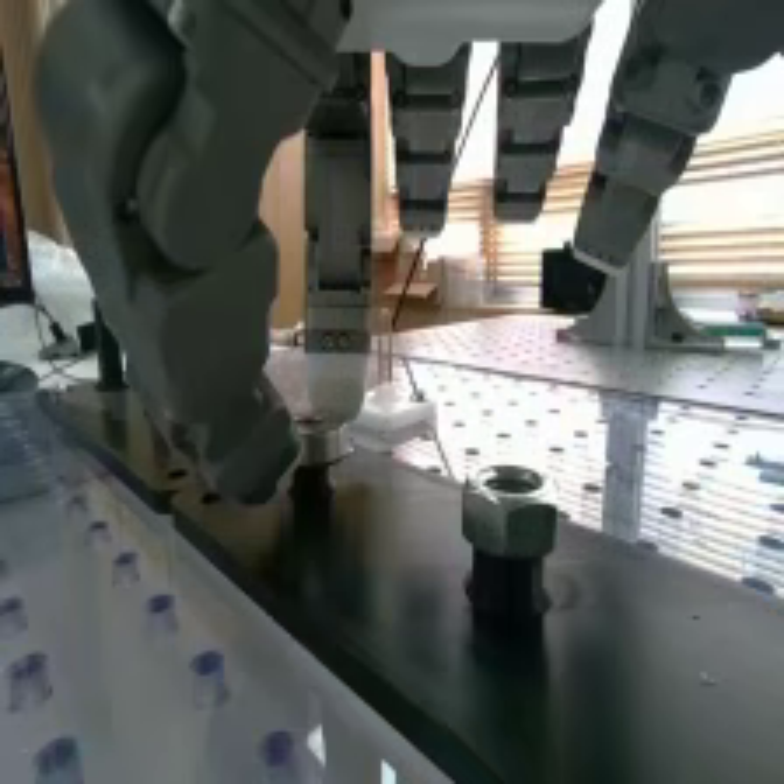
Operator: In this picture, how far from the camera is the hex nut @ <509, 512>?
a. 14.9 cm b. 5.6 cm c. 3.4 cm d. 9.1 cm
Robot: d
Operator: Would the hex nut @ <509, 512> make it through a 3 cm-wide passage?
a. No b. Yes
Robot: b
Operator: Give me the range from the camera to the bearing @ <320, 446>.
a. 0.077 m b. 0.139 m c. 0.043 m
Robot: b
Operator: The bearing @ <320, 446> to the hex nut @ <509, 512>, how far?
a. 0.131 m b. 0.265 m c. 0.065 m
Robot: c
